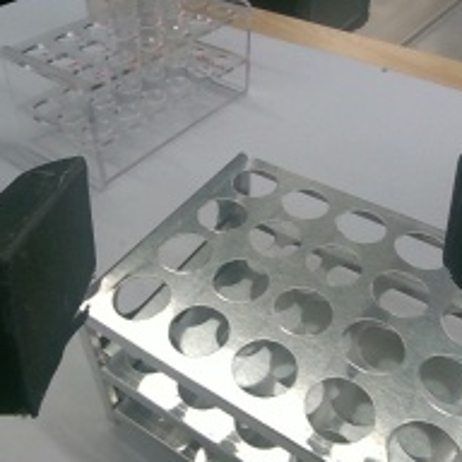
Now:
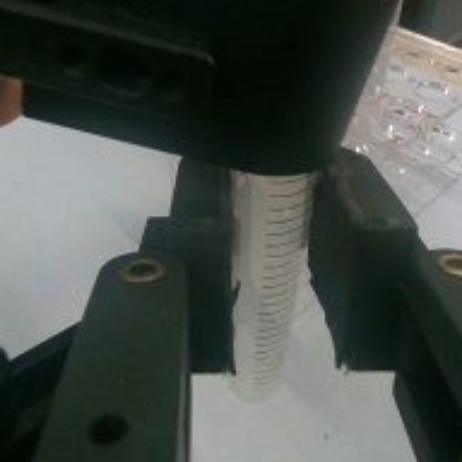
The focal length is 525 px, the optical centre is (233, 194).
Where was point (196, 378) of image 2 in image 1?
hidden
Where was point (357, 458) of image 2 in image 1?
hidden
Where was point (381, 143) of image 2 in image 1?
[151, 52]
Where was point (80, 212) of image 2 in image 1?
out of view
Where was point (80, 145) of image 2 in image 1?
out of view
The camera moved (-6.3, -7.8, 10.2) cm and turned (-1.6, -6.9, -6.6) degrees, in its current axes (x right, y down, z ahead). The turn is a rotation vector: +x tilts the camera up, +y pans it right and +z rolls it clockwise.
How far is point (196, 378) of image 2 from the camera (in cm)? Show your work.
In image 1: hidden, so can't triangulate
Estimated depth ≈ 21.4 cm
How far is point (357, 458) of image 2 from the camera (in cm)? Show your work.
In image 1: hidden, so can't triangulate
Estimated depth ≈ 19.1 cm
